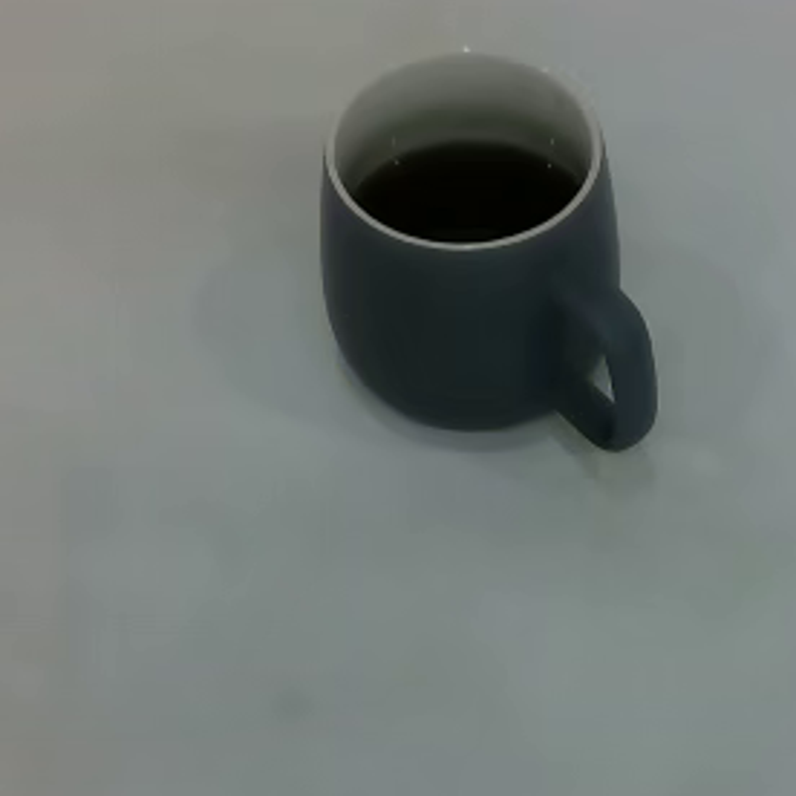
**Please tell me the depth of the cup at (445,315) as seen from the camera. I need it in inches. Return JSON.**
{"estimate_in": 20.2}

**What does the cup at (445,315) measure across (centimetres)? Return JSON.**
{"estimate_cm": 9.3}

